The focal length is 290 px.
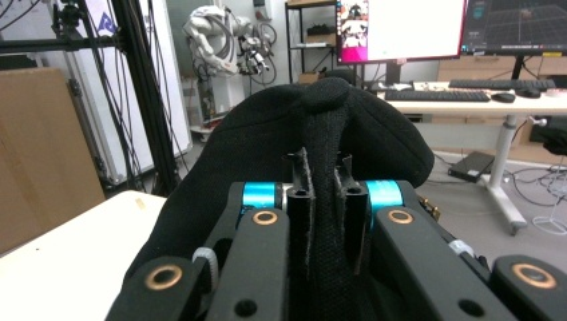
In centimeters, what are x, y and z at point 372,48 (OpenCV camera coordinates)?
(48.0, -60.1, 156.7)

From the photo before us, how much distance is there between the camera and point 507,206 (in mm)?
1563

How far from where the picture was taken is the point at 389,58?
1.56m

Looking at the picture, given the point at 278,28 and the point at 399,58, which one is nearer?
the point at 399,58

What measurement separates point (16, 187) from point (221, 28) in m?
2.16

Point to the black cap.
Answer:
(314, 146)

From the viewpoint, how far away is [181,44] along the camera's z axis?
3127 millimetres

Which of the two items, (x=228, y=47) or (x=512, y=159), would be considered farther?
(x=228, y=47)

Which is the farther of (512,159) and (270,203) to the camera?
(512,159)

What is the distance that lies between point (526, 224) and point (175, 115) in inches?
102.80

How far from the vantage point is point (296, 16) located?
10.444 ft

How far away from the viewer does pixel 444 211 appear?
169.4cm

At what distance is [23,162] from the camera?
5.376ft

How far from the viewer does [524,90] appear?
132.3 cm

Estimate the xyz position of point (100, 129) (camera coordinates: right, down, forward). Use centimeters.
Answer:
(-123.4, -20.9, 195.3)

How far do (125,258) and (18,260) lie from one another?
21.7 cm

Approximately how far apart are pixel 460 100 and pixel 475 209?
75.9 centimetres

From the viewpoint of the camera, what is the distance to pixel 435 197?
1.85 meters
